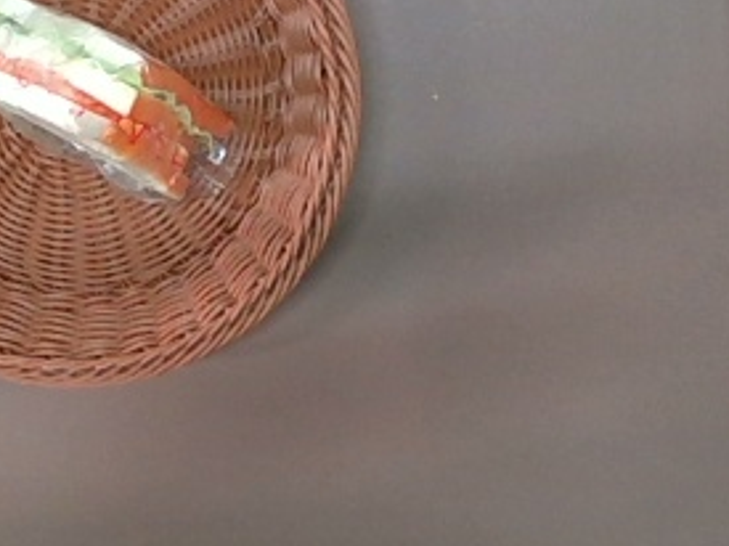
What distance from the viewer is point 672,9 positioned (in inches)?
21.20

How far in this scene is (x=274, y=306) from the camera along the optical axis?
20.45 inches

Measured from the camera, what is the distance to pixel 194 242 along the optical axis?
0.552m

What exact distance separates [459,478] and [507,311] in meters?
0.102

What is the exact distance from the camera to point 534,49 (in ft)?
1.778

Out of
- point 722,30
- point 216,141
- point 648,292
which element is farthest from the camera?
point 648,292

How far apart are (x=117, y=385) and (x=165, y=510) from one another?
0.080 meters

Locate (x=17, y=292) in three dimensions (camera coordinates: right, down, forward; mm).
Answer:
(-190, 11, 552)

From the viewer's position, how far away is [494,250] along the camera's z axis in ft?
1.867

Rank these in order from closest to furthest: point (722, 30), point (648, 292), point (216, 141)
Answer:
point (216, 141) → point (722, 30) → point (648, 292)

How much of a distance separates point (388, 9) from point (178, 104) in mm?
143

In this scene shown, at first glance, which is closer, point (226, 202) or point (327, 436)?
point (226, 202)

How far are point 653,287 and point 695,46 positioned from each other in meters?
0.131

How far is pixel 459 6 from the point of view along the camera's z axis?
535mm

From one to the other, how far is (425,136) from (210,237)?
12.7cm

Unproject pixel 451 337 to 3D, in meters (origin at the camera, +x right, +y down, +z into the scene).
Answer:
(0.047, 0.035, 0.581)

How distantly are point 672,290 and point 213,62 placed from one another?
0.910 feet

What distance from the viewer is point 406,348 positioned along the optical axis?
58.2 cm

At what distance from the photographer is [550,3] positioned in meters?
0.536

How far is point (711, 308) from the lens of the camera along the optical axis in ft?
1.903

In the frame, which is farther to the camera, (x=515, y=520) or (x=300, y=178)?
(x=515, y=520)

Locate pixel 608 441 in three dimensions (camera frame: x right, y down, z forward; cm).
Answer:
(13.6, 9.3, 59.8)

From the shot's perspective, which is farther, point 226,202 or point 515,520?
point 515,520
